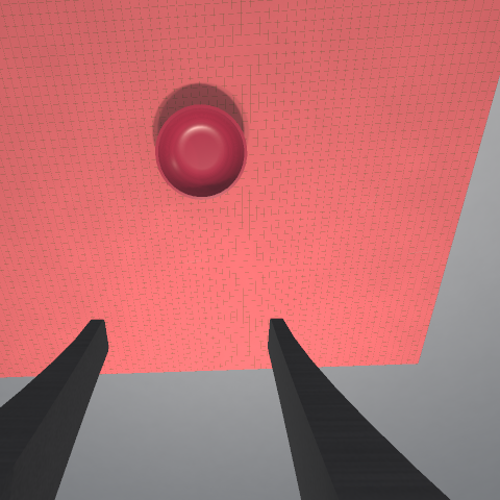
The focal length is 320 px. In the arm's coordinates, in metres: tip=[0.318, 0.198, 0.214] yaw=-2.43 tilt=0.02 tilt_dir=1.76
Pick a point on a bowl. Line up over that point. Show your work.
Bowl: at (201, 152)
Where the gripper would land: (202, 189)
Error right in the picture ≈ -0.001 m
Error up in the picture ≈ 0.037 m
Picture right, in the arm's axes = (cos(yaw), sin(yaw)) = (cos(-2.43), sin(-2.43)) = (-0.757, -0.653)
Picture up, in the arm's axes = (-sin(yaw), cos(yaw)) = (0.653, -0.757)
Move = error right × picture right + error up × picture up = -0.001 × (-0.757, -0.653) + 0.037 × (0.653, -0.757) = (0.025, -0.027) m
Goal = tip + move = (0.318, 0.198) + (0.025, -0.027) = (0.343, 0.171) m
Distance to move = √(0.025² + (-0.027)²) = 0.037 m
Lined up before moving (within 0.02 m)? 0.037 ≥ 0.02, so no
